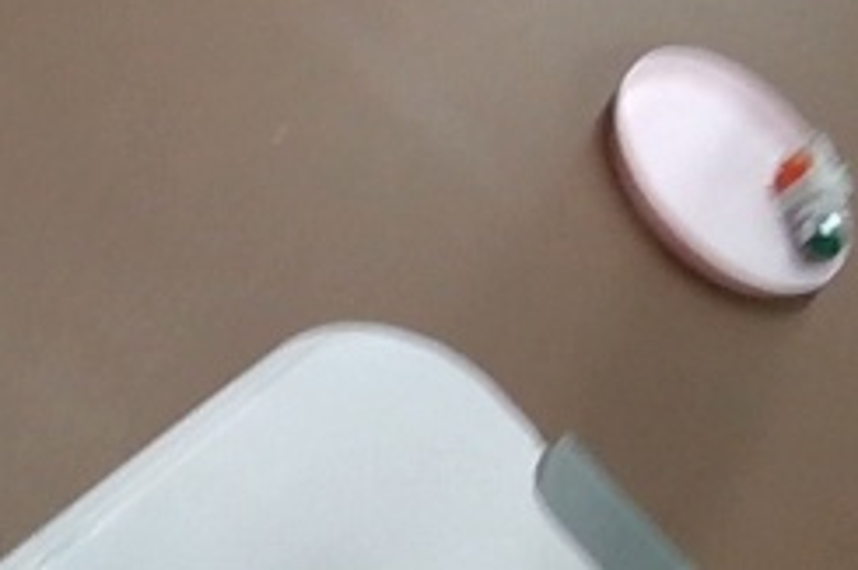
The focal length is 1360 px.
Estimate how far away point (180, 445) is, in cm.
40.3
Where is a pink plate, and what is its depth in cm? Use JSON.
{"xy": [698, 134], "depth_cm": 87.9}
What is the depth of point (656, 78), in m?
0.885
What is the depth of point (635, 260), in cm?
79.6
